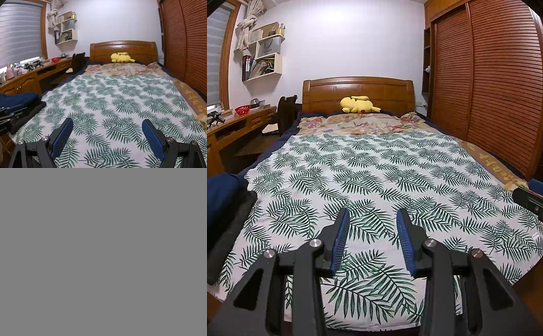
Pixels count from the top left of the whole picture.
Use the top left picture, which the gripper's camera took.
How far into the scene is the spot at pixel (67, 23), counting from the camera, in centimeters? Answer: Somewhere near 185.0 centimeters.
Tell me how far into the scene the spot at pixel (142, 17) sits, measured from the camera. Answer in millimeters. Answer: 1626 millimeters, roughly.
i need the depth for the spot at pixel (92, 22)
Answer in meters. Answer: The spot at pixel (92, 22) sits about 1.919 meters away.
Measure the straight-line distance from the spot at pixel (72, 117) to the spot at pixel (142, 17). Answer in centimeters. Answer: Approximately 227.2 centimeters.
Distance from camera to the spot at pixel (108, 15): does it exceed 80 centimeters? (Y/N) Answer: Y
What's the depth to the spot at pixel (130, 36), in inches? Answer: Somewhere near 73.3 inches.
